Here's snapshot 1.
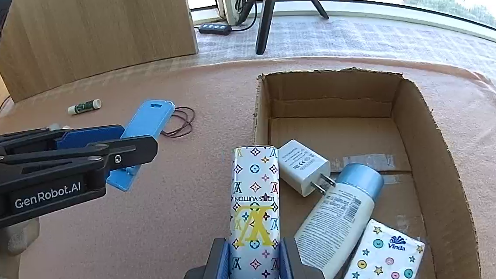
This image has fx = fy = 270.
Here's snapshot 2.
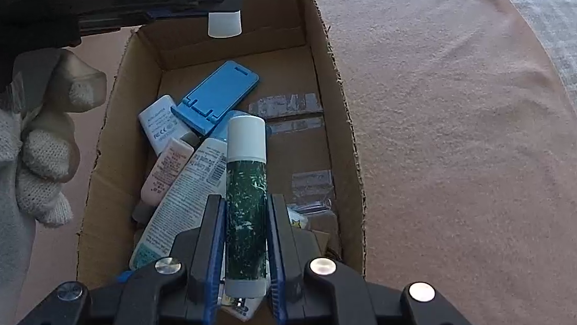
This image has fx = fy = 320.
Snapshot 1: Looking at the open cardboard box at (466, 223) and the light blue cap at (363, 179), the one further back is the light blue cap.
